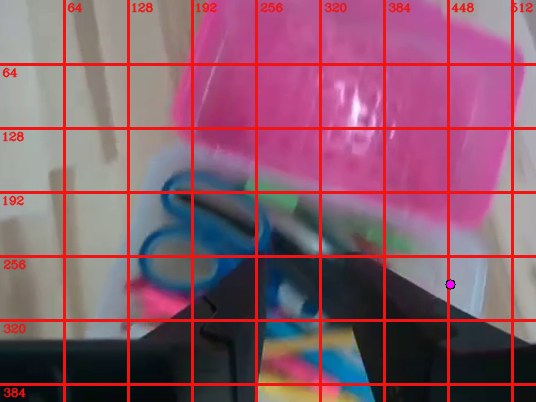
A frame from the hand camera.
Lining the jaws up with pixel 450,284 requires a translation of 12 cm to the right and 9 cm down.
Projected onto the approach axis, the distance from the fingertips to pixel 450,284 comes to 13 cm.
